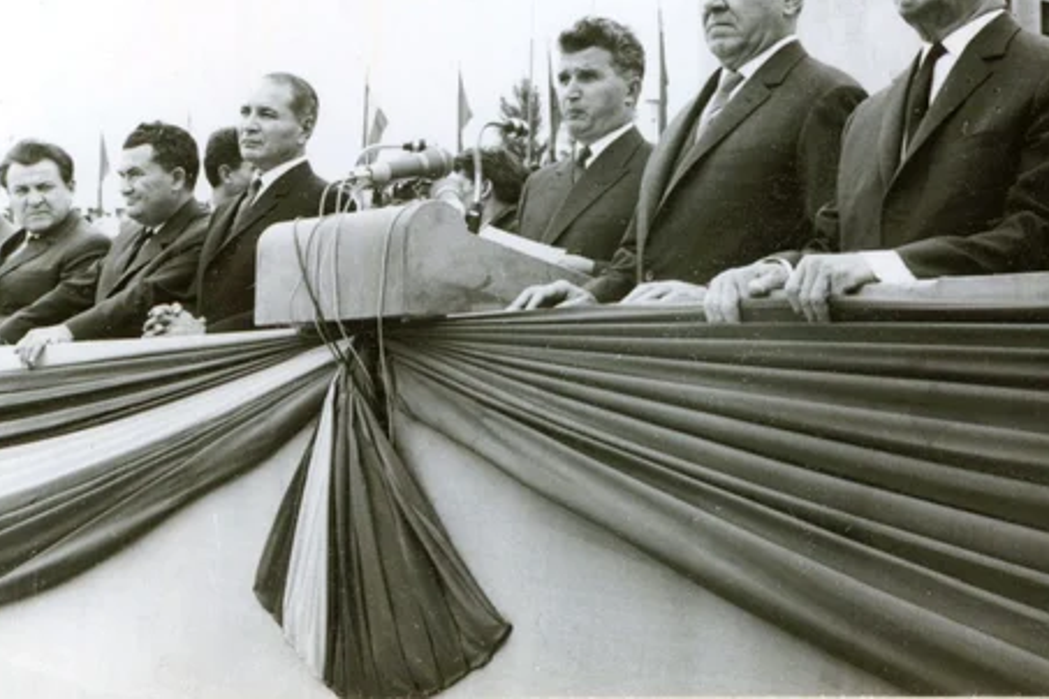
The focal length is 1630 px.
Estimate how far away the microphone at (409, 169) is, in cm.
430.1
